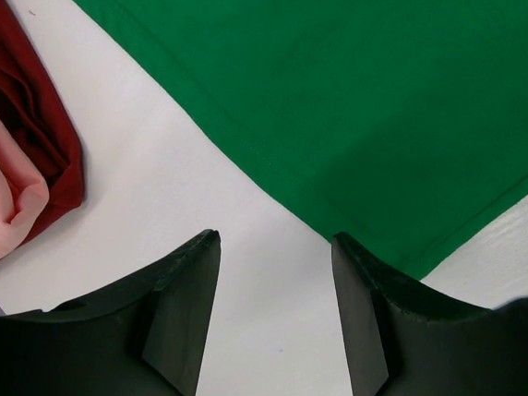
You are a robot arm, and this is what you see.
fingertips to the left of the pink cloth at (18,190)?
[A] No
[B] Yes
[A] No
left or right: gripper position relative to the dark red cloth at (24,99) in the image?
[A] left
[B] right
[B] right
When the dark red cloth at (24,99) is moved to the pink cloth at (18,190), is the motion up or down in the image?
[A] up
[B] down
[B] down
